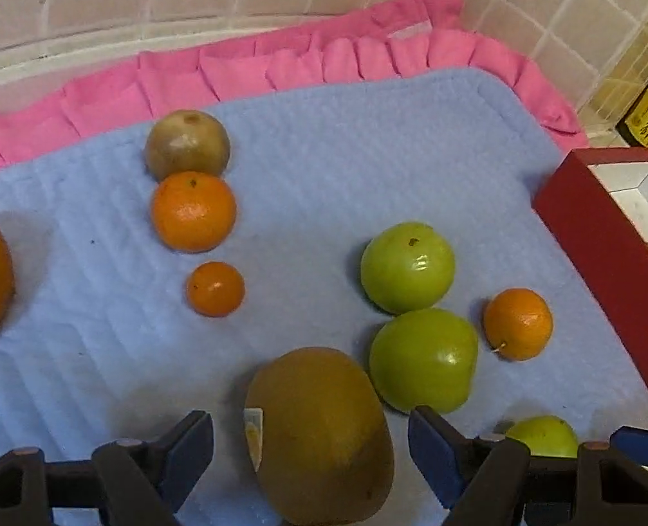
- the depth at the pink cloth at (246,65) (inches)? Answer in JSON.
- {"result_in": 13.3}
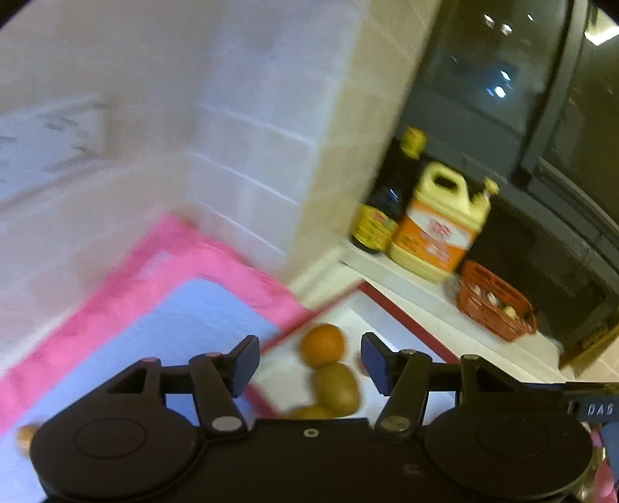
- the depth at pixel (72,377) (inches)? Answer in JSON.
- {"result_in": 9.4}
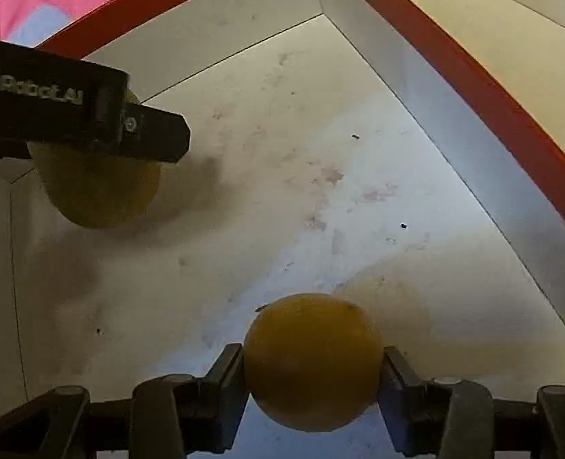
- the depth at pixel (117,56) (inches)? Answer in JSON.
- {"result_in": 9.8}
